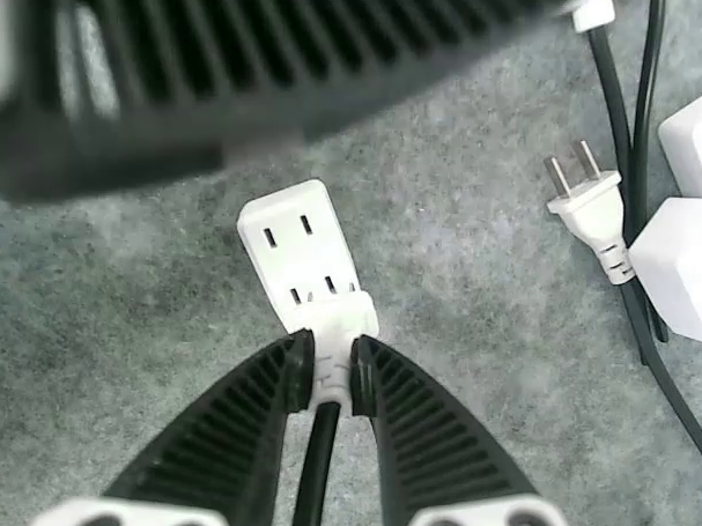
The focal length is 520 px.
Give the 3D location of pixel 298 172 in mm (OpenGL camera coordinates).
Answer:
(-18, 31, -182)

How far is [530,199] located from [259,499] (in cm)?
14.4

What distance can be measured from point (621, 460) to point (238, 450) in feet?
0.61

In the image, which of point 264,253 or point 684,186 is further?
point 684,186

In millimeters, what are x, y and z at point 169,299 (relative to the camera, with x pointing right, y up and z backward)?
(-65, -13, -190)

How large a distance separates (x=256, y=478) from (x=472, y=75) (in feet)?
0.48

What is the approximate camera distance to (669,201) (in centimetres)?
17.9

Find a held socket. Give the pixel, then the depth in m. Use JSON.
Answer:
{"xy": [298, 257], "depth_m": 0.161}

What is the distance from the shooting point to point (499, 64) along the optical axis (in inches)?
7.03

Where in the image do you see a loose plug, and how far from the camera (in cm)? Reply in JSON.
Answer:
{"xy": [590, 210], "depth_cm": 18.0}

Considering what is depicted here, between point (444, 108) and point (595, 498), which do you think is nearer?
point (444, 108)

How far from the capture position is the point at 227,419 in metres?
0.10

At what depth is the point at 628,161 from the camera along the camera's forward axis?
18.4 cm

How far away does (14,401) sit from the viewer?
196 millimetres

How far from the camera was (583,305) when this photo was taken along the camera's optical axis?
0.650 ft

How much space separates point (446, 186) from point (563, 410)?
0.10 metres

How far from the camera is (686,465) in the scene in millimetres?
216

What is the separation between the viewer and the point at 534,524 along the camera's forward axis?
0.245 feet

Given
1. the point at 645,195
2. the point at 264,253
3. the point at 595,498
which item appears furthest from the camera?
the point at 595,498
